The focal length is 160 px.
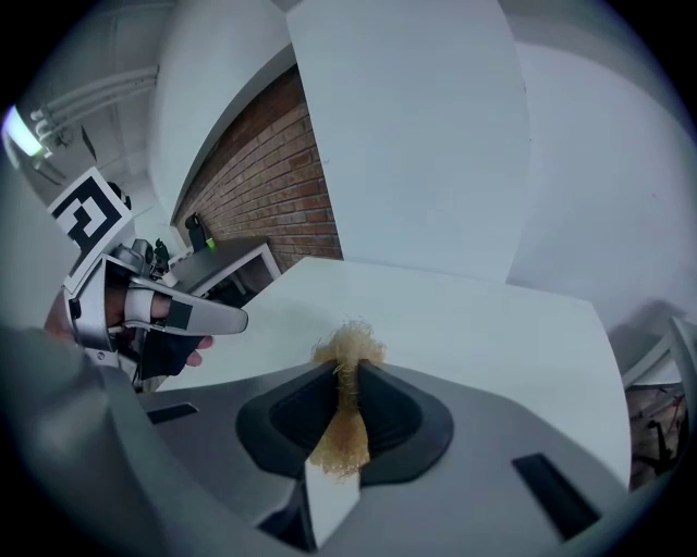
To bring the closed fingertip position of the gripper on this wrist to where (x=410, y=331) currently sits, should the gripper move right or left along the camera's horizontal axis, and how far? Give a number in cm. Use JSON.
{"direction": "right", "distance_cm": 10.3}

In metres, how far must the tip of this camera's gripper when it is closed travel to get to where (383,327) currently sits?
0.17

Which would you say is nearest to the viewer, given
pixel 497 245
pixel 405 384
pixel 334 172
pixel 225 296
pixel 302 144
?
pixel 405 384

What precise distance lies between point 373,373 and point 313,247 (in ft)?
2.56

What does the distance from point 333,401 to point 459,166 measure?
34.8 cm

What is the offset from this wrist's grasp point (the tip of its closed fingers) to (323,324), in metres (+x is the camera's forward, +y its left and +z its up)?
(0.187, 0.039, -0.029)

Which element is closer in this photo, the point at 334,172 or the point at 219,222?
the point at 334,172

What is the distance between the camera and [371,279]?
373 millimetres

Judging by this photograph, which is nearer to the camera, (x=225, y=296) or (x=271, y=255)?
(x=271, y=255)

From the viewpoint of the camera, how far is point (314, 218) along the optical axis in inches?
27.13

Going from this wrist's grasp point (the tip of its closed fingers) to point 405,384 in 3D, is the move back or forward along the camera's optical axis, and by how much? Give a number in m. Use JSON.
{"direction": "back", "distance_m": 0.037}

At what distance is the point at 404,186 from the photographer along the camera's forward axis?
276mm

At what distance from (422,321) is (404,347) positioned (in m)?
0.06

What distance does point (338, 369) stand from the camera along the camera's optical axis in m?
0.10

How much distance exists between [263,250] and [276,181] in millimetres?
446

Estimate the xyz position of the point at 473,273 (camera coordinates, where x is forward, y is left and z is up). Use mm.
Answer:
(295, -257, 13)

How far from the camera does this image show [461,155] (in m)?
0.20

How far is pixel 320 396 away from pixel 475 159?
1.159ft

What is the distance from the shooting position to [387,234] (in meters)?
0.36

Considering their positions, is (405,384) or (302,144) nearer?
(405,384)

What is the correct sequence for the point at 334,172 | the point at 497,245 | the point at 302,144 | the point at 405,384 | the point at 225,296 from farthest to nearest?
the point at 225,296 > the point at 302,144 > the point at 334,172 > the point at 497,245 > the point at 405,384

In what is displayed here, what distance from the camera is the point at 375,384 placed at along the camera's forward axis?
82 mm

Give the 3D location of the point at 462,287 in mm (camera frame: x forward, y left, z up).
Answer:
(290, -224, -16)

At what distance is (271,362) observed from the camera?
0.24 m

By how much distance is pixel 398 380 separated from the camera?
0.244 feet

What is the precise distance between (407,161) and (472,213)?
5.78 inches

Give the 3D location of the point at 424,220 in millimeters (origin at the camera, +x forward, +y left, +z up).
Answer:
(296, -146, 117)
